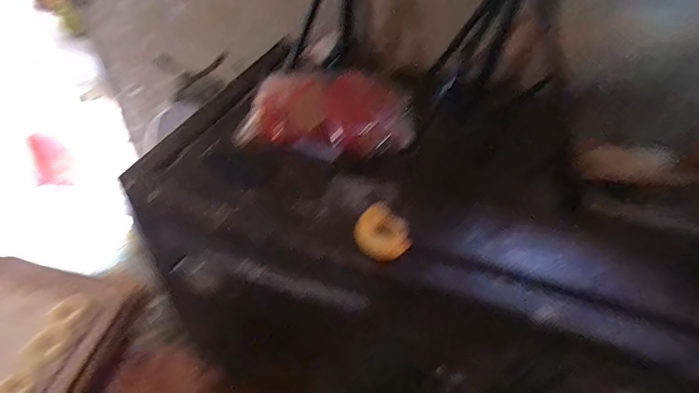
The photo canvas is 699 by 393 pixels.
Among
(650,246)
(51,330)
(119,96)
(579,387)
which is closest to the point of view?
(650,246)

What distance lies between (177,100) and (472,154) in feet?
2.489

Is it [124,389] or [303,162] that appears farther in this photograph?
[124,389]

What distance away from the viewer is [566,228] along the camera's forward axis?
542 mm

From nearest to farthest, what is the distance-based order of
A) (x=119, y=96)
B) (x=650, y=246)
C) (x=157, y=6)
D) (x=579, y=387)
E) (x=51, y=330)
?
(x=650, y=246), (x=51, y=330), (x=157, y=6), (x=579, y=387), (x=119, y=96)

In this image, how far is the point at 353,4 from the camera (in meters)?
0.666

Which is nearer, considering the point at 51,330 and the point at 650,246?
the point at 650,246

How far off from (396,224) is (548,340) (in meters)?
1.010

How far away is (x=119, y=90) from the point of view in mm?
1317

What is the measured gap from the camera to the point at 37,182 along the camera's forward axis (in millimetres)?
1838

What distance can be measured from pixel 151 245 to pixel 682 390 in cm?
133.8

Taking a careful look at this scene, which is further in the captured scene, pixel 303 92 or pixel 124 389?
pixel 124 389

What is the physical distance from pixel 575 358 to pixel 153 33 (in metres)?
1.527

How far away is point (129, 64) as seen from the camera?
3.974 ft

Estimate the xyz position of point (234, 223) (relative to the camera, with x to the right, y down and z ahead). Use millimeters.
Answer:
(-176, 41, 603)

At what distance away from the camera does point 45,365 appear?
2.536 ft

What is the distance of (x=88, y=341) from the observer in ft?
2.754

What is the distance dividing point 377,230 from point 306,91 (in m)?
0.242

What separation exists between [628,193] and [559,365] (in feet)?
2.869

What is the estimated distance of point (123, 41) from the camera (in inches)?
44.07

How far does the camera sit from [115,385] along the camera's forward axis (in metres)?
0.828

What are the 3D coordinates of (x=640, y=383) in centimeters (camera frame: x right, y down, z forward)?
(81.2, 52.1, 109.9)

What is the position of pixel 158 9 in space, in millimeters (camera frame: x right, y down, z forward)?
(-516, -504, 1066)
